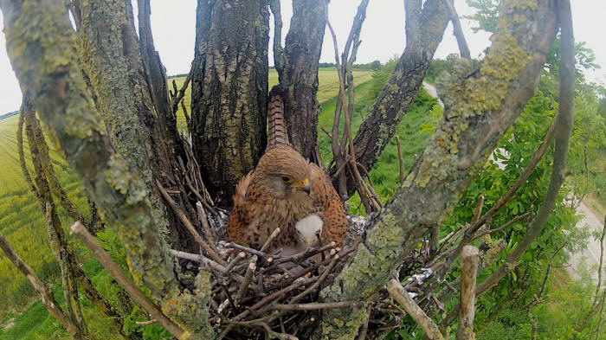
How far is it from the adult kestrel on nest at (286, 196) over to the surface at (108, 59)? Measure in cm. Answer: Estimated: 39.8 centimetres.
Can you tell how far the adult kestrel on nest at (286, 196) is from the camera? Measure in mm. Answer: Around 1023 millimetres.
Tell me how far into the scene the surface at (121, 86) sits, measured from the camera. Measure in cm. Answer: Roughly 77.4 centimetres from the viewpoint.
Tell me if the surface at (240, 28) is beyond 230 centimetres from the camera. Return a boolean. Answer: false
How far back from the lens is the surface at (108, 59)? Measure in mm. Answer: Its depth is about 756 millimetres.
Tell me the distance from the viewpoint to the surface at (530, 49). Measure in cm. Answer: The depth is 55.4 centimetres.
